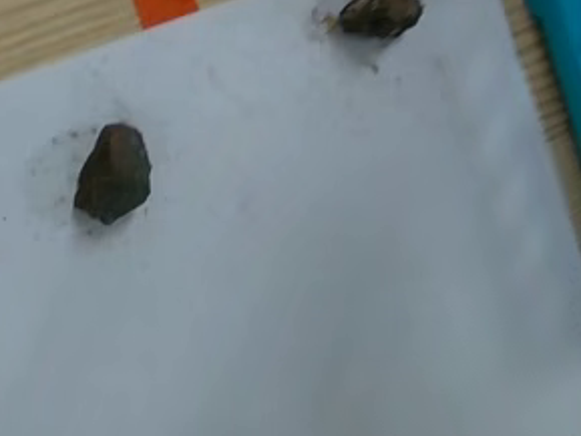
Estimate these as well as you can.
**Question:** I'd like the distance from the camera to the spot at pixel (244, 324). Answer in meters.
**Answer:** 0.26 m

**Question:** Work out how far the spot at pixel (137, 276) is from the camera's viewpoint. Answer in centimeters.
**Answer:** 24 cm

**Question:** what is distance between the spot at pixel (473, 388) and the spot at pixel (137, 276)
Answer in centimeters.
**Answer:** 13 cm

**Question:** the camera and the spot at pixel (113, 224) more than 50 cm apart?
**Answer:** no

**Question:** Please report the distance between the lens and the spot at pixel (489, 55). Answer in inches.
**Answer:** 12 in

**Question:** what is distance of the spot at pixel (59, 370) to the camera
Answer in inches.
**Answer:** 9 in

